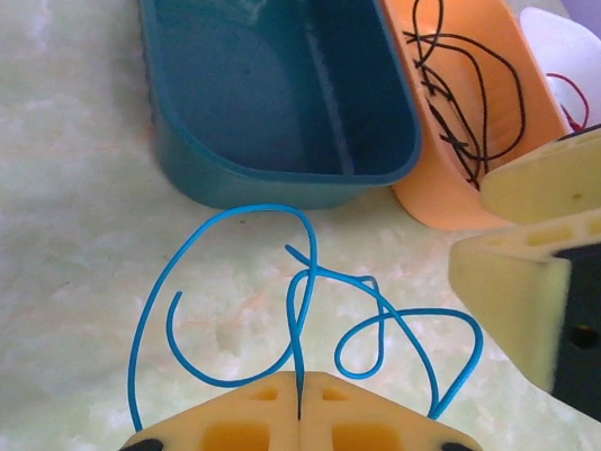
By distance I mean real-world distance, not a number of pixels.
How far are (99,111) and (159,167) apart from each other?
1.85 inches

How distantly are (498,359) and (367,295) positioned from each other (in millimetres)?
118

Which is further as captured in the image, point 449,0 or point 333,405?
point 449,0

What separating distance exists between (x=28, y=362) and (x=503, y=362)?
0.998 feet

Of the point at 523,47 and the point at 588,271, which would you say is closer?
the point at 588,271

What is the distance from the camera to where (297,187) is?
8.92 inches

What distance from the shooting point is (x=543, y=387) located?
0.341 ft

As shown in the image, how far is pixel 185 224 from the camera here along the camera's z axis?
0.835 feet

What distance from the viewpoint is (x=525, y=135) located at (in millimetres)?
394

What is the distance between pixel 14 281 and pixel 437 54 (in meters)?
0.408

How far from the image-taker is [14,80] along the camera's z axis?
24.1 centimetres

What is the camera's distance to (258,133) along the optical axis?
11.80 inches

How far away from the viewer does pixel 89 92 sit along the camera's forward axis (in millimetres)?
259

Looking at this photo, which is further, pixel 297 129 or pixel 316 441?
pixel 297 129

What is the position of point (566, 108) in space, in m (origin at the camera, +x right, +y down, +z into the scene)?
(0.302, -0.133, 0.502)

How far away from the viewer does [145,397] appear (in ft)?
0.690

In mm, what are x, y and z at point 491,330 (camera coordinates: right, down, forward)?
(49, 27, 114)
